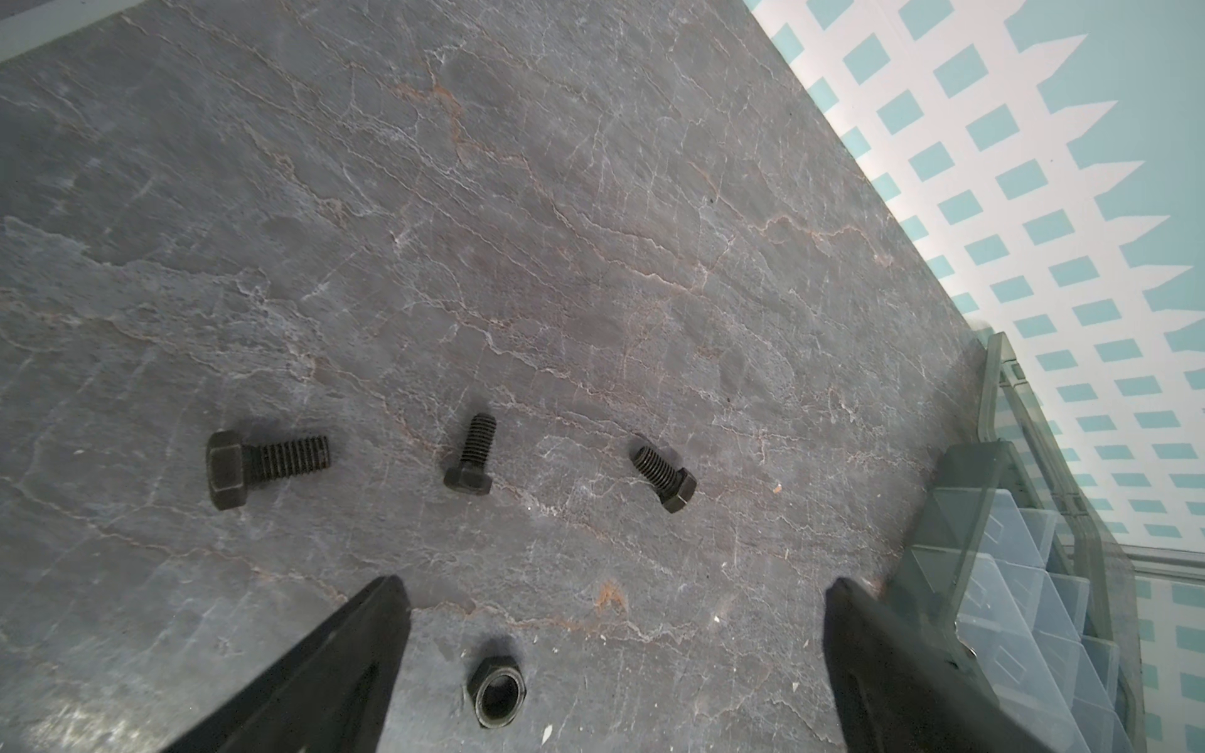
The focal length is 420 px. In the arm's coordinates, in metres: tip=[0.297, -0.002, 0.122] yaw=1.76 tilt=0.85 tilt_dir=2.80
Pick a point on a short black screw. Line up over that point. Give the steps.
Short black screw: at (466, 477)
Going straight down, the gripper lands at: (479, 541)
Offset right in the picture ≈ -0.011 m
Offset up in the picture ≈ 0.027 m
Picture right, in the arm's axes = (cos(yaw), sin(yaw)) = (cos(1.76), sin(1.76)) = (-0.188, 0.982)
Picture up, in the arm's axes = (-sin(yaw), cos(yaw)) = (-0.982, -0.188)
Move = offset right × picture right + offset up × picture up = -0.011 × (-0.188, 0.982) + 0.027 × (-0.982, -0.188) = (-0.024, -0.016) m
New position = tip + move = (0.297, -0.002) + (-0.024, -0.016) = (0.273, -0.018) m
Distance to move = √((-0.024)² + (-0.016)²) = 0.029 m
Lined up before the move (within 0.02 m)? 0.029 ≥ 0.02, so no
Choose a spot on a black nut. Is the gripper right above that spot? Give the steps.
Black nut: at (496, 686)
Going straight down, the gripper lands at: (479, 541)
Offset right in the picture ≈ 0.010 m
Offset up in the picture ≈ -0.055 m
Picture right, in the arm's axes = (cos(yaw), sin(yaw)) = (cos(1.76), sin(1.76)) = (-0.188, 0.982)
Picture up, in the arm's axes = (-sin(yaw), cos(yaw)) = (-0.982, -0.188)
Move = offset right × picture right + offset up × picture up = 0.010 × (-0.188, 0.982) + (-0.055) × (-0.982, -0.188) = (0.052, 0.020) m
New position = tip + move = (0.297, -0.002) + (0.052, 0.020) = (0.349, 0.018) m
Distance to move = √(0.052² + 0.020²) = 0.056 m
Lined up (within 0.02 m)? 0.056 ≥ 0.02, so no
